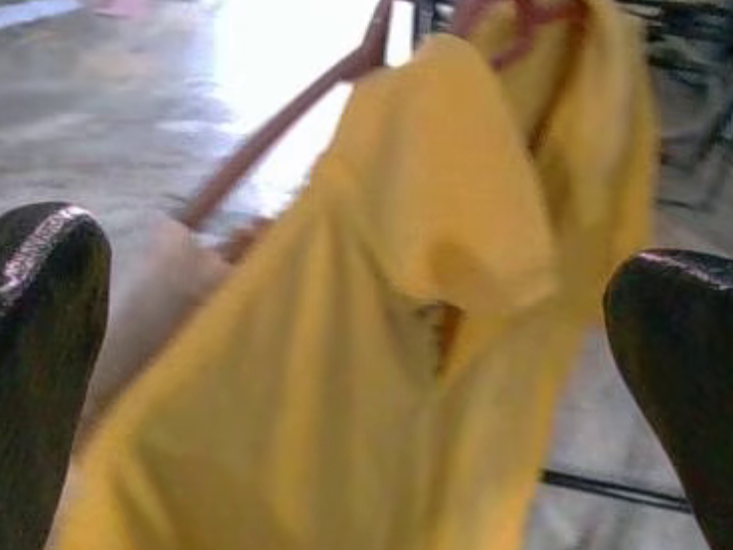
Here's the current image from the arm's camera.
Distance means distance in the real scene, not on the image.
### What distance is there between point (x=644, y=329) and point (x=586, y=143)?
28.6 centimetres.

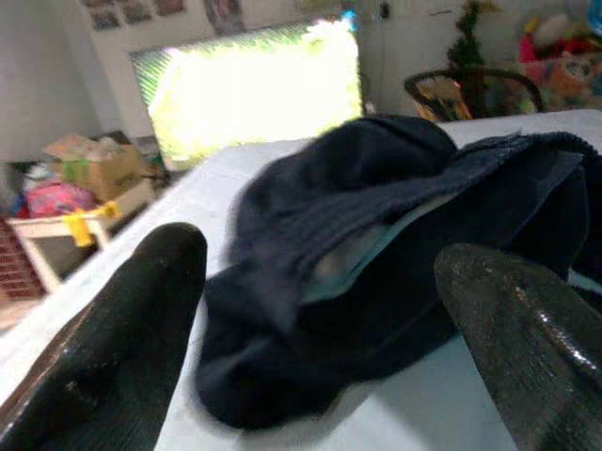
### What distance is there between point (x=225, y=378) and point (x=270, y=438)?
4.4 centimetres.

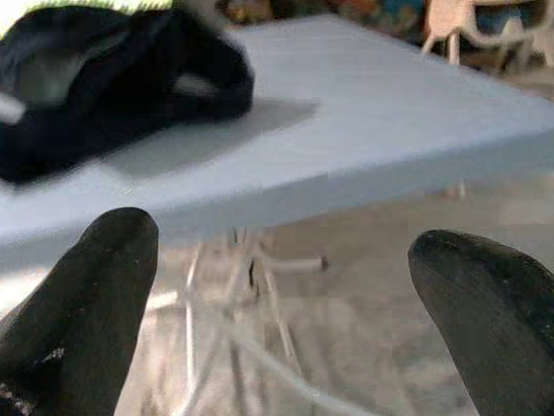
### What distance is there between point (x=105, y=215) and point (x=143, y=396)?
106.2 centimetres.

